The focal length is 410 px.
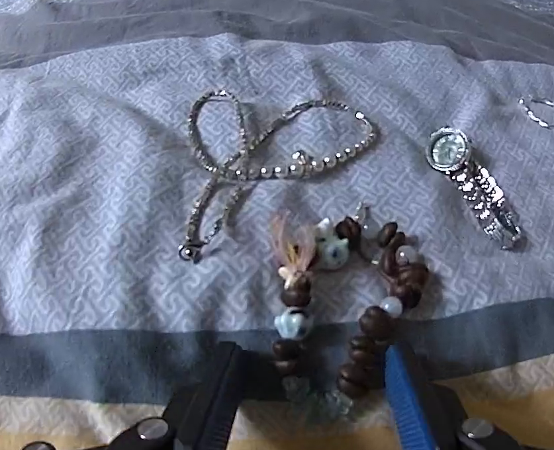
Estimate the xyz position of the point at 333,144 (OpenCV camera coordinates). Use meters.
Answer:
(0.026, -0.037, 0.184)

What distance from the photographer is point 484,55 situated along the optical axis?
25.1 centimetres

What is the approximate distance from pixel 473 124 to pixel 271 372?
172 mm

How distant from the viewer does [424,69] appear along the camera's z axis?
0.23m

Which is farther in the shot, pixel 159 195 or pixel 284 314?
pixel 159 195

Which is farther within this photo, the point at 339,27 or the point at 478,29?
the point at 478,29

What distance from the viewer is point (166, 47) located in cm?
22.6

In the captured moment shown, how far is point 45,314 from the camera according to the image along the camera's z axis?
12.6 centimetres

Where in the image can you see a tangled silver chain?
(255, 151)

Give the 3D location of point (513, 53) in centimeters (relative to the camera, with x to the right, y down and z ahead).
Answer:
(18.1, -13.9, 26.0)

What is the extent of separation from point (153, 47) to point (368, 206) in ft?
0.54

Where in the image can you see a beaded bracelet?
(353, 288)

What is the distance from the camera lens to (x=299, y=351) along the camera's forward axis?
120mm

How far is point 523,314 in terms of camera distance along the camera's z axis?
136 mm

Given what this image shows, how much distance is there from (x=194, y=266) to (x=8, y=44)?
275 millimetres

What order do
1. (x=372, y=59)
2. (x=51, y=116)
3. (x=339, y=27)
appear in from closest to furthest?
(x=51, y=116), (x=372, y=59), (x=339, y=27)

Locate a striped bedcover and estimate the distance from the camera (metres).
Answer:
[56,170], 0.164 metres

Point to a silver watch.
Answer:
(473,184)

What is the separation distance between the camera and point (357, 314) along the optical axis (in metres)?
0.13

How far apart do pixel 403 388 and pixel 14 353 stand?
128 millimetres

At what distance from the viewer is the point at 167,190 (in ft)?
0.52
